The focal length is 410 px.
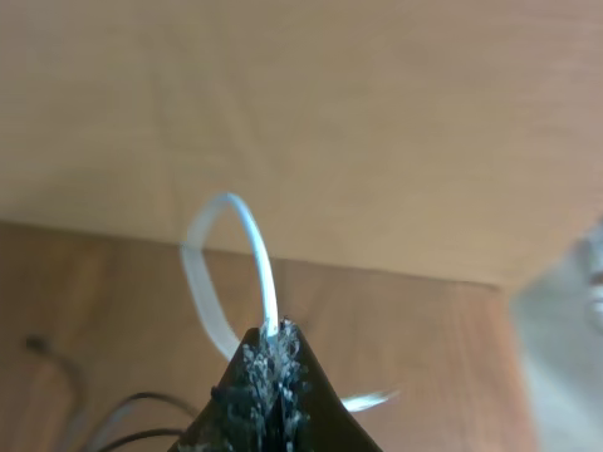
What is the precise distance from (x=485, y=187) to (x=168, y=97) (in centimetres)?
28.2

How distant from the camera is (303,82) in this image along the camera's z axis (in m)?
0.30

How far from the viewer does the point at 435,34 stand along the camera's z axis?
26.8 cm

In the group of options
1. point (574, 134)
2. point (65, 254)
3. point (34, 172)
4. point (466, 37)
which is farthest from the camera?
point (65, 254)

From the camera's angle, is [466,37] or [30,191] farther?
[30,191]

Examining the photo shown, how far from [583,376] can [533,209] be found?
1011mm

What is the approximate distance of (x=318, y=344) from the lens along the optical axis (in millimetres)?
442

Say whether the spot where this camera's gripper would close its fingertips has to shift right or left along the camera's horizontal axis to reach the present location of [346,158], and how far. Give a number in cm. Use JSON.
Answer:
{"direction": "right", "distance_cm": 4.7}

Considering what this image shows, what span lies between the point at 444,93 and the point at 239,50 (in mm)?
149

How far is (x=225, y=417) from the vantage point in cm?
6.0

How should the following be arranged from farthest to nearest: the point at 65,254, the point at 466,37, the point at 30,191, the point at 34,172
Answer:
the point at 65,254
the point at 30,191
the point at 34,172
the point at 466,37

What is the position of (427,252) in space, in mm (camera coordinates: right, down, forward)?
(137, 30, 463)

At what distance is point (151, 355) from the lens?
41.1 centimetres

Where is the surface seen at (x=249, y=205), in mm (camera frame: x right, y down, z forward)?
(-54, -21, 415)

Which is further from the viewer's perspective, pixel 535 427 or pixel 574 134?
pixel 535 427

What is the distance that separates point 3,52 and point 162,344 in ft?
0.99

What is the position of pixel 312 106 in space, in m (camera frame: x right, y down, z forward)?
(0.007, -0.092, 0.314)

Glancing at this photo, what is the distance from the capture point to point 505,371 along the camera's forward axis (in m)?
0.45

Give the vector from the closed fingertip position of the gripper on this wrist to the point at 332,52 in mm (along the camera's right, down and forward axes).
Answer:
(29, -153, 184)

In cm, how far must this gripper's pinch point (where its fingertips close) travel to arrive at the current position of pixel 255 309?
36.8

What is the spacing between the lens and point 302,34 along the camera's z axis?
0.27 m

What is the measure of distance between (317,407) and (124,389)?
1.296 feet

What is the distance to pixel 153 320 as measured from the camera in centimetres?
43.2

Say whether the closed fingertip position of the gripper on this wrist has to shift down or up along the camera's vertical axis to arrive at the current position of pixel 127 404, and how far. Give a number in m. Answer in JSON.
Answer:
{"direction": "down", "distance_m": 0.140}

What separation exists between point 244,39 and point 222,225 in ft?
0.72

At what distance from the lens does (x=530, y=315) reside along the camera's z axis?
1.23 metres

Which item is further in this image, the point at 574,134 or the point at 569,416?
the point at 569,416
